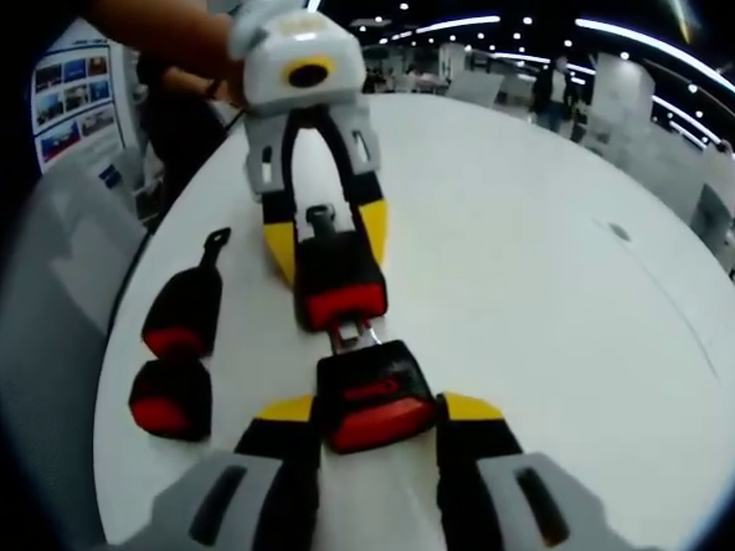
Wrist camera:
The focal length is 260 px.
* **the spot at (561, 242) depth (centimetres):** 22
* **the spot at (262, 111) depth (centimetres):** 14
* **the spot at (453, 67) depth (centimetres):** 378
* **the spot at (560, 201) depth (centimetres):** 29
* **the spot at (476, 406) depth (centimetres):** 9
* **the spot at (252, 178) depth (centimetres):** 16
* **camera depth of the spot at (565, 245) (centimetres):** 22
* **distance from the spot at (476, 406) to the spot at (453, 67) (centimetres):** 583
